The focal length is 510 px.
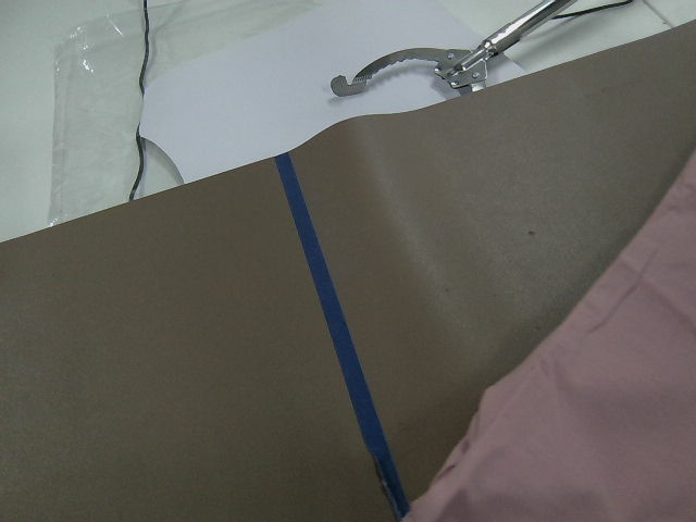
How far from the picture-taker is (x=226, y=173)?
0.337m

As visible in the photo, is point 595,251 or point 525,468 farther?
point 595,251

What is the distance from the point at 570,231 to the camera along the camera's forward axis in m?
0.287

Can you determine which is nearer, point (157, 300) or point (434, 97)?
point (157, 300)

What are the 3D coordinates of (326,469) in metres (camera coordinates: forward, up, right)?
(0.240, -0.097, -0.010)

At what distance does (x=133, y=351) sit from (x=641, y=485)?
0.260 metres

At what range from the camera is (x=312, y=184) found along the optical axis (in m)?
0.324

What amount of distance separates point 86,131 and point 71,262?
0.269 metres

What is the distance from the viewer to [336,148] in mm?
334

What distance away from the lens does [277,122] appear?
495mm

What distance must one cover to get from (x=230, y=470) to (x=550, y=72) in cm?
32.2

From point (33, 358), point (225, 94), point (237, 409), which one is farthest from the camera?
point (225, 94)

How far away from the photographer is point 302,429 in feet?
0.822

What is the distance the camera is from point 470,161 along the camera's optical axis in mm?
320

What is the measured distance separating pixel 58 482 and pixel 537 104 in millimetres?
356

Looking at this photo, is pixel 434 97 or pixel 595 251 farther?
pixel 434 97

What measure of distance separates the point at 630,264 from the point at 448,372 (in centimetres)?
11.5

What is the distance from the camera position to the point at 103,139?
516 millimetres

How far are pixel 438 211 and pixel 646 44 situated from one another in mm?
201

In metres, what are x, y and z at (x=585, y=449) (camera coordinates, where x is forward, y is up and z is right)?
(0.230, -0.085, 0.108)

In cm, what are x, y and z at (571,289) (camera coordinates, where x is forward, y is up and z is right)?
(27.0, -1.4, 11.9)

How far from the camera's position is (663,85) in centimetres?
33.1

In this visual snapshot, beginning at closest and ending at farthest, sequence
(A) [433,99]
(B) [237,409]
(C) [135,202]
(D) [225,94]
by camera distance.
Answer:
(B) [237,409] → (C) [135,202] → (A) [433,99] → (D) [225,94]
